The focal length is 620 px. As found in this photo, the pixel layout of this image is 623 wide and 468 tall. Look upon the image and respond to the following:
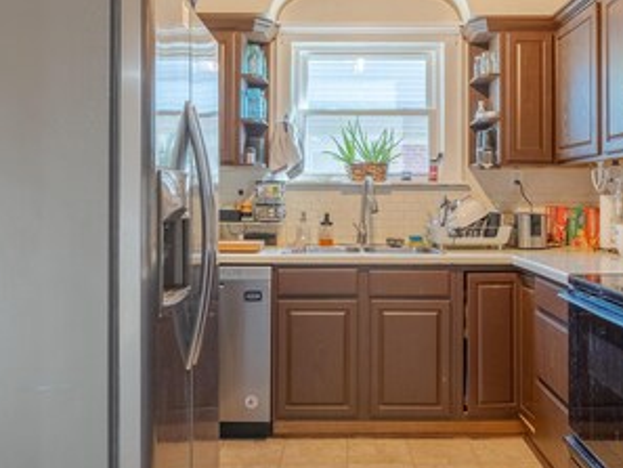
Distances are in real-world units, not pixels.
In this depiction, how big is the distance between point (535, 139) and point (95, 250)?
8.99 ft

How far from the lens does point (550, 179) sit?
3655 mm

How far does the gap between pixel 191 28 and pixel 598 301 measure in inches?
58.6

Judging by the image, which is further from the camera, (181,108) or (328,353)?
(328,353)

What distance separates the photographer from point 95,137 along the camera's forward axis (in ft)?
4.36

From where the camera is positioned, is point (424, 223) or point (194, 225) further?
point (424, 223)

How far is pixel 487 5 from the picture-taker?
11.8ft

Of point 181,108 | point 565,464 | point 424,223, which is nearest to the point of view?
point 181,108

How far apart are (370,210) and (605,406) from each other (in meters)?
2.06

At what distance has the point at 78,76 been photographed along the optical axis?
133 cm

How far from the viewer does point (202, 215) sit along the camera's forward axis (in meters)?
1.76

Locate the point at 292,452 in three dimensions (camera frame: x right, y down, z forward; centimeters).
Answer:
(-8, 104, 302)

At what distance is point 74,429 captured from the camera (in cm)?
136

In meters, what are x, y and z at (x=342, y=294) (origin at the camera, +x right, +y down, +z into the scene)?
(0.17, 0.30, 3.13)

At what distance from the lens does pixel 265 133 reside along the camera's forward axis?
12.2 feet

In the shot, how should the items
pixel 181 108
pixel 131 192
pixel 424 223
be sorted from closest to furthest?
pixel 131 192 < pixel 181 108 < pixel 424 223

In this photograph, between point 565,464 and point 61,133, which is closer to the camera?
point 61,133

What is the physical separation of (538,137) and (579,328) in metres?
1.59

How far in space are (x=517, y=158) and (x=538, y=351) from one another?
45.2 inches

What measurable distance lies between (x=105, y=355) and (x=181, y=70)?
2.32ft

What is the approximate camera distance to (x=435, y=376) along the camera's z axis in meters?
3.12

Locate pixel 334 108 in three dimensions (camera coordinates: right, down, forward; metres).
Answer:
(0.16, -0.81, 3.92)

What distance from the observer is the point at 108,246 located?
134cm
